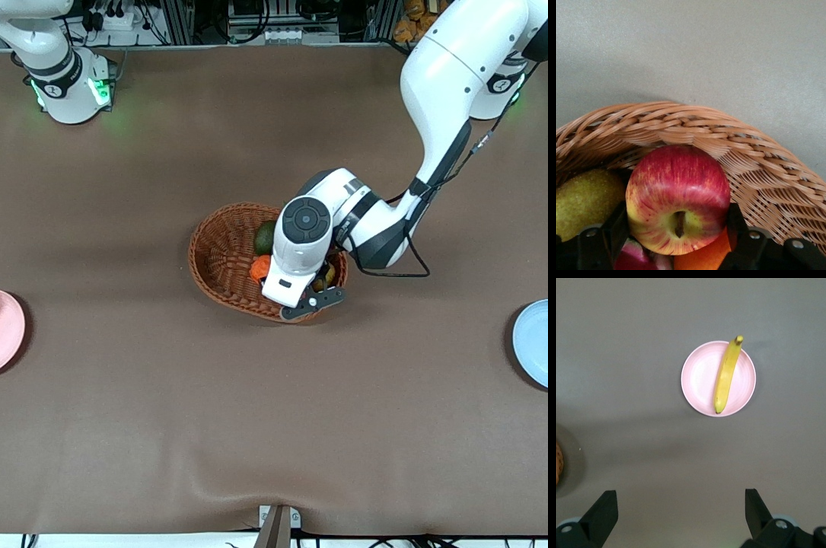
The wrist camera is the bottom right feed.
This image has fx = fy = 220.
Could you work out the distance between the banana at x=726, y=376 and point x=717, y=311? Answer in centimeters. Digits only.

17.6

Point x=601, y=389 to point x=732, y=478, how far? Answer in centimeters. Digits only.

45.3

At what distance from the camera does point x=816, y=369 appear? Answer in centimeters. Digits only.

57.6

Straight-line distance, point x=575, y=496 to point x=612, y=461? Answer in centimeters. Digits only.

16.7

